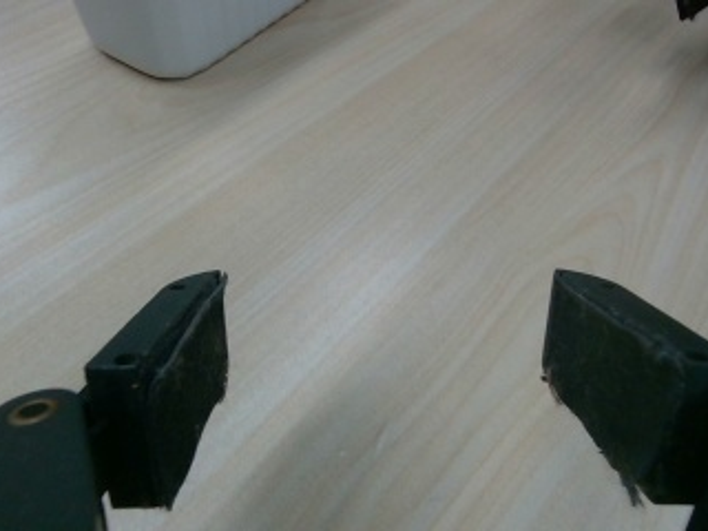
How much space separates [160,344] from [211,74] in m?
0.198

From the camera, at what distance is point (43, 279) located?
16.4cm

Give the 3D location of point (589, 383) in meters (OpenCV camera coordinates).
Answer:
(0.041, 0.021, 0.085)

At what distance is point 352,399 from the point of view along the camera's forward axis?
0.149 m

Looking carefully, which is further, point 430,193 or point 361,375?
point 430,193

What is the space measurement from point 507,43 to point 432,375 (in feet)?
0.677

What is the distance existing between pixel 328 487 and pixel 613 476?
8.4 centimetres

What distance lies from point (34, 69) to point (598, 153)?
0.886 feet

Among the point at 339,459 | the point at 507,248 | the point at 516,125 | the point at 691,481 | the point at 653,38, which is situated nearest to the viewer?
the point at 691,481

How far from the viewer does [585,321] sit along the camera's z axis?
0.086 m

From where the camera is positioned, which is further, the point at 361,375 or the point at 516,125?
the point at 516,125

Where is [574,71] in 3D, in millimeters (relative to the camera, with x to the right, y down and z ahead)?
(119, -104, 259)

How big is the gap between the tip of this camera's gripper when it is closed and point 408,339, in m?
0.053

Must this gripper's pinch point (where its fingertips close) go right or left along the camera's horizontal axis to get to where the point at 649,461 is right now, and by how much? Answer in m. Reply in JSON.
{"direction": "right", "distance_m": 0.035}

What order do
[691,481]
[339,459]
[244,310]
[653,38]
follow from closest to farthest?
[691,481] < [339,459] < [244,310] < [653,38]

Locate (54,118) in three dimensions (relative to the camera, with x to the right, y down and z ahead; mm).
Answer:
(-133, -65, 210)

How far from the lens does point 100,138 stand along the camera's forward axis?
205 mm

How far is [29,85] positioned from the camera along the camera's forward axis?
0.221 m

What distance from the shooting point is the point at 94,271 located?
16.8 centimetres

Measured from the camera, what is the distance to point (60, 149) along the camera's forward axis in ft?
0.654

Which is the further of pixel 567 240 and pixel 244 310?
pixel 567 240

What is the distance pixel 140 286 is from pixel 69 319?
0.024 m

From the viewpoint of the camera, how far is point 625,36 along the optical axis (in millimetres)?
283

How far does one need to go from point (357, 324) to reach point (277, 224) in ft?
0.170

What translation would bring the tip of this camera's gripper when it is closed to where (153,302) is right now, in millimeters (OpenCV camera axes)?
(-44, -1, -29)

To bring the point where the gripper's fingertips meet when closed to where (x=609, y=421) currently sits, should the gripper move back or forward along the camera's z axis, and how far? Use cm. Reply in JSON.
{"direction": "back", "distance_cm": 3.4}

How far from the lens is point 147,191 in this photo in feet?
0.623
